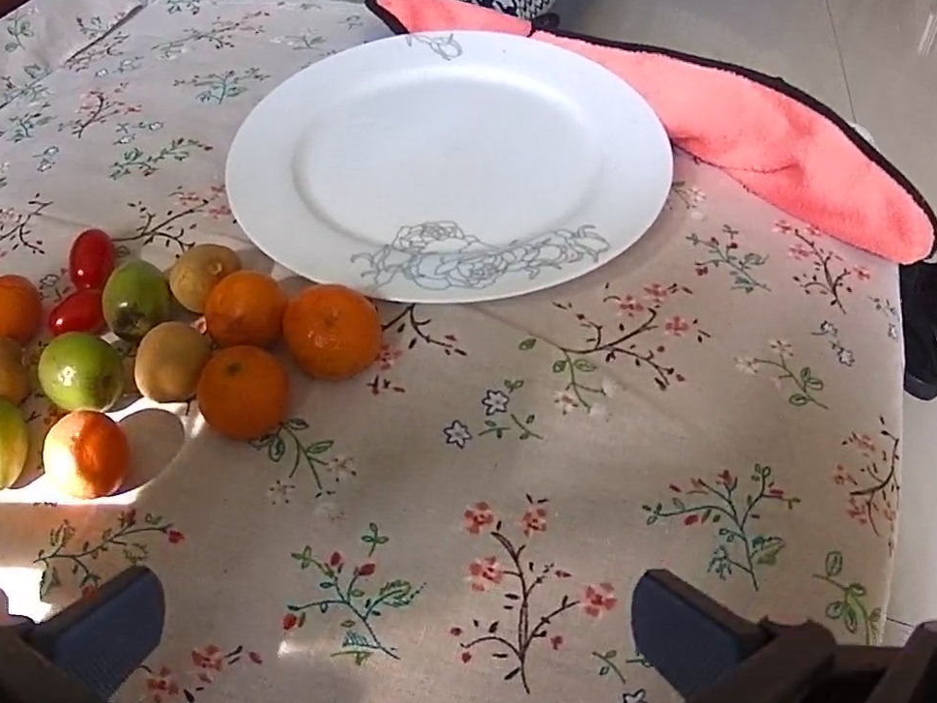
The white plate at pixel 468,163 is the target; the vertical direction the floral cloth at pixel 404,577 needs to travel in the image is up.
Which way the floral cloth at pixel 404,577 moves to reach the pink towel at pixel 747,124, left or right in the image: right.
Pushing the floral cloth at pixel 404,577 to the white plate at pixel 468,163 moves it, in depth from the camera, farther
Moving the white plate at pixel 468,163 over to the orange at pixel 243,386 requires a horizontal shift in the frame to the left.
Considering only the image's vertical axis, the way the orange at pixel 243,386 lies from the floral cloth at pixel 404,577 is up.
